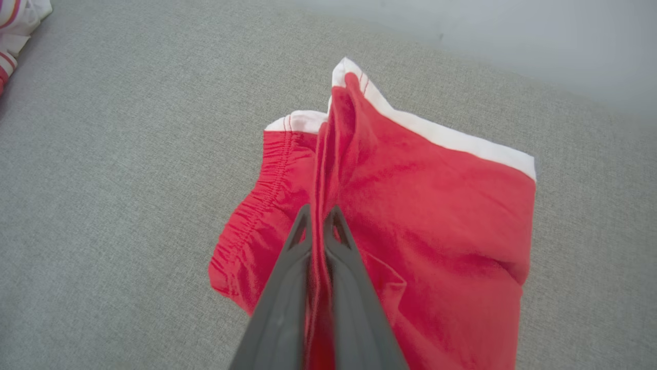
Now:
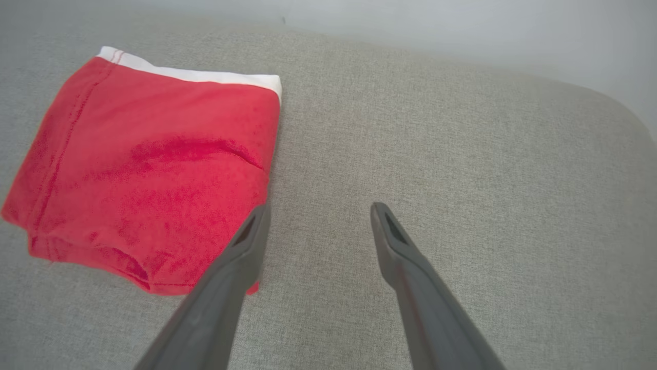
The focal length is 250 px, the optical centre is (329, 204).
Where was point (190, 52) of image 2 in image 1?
[371, 79]
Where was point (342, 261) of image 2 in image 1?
out of view
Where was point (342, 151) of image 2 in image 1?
[570, 257]
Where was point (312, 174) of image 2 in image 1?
[531, 282]
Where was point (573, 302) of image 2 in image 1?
out of view
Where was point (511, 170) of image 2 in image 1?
out of view
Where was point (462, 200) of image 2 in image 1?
out of view
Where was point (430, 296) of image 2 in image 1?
on the gripper
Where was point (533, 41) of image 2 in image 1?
out of view
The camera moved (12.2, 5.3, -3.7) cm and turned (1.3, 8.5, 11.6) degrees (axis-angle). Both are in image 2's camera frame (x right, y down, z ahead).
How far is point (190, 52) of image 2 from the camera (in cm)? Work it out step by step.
Same point in image 1: (371, 79)
Lens distortion: small
Corrected for the turn = (371, 79) rotated by (-1.3, -8.5, -11.6) degrees = (309, 85)
Disparity in x = 309 - 190 = 119 px
Pixels from centre = 309 - 329 = -20 px
Depth = (focal length * move right - pixels from centre * move ahead) / disparity = (250 * 12.2 - (-20) * (-3.7)) / 119 = (3050 - 74) / 119 = 2976 / 119 = 25.0 cm
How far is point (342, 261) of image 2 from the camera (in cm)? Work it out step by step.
Same point in image 1: out of view, so can't triangulate
Depth by eye ≈ 18.5 cm
